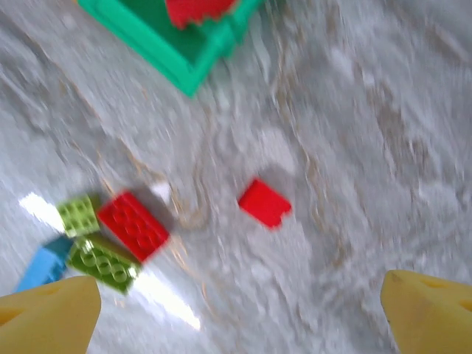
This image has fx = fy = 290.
Q: how far is the hand from the mid-frame lone red brick at 264,203 at the finger tips
A: 17.1 cm
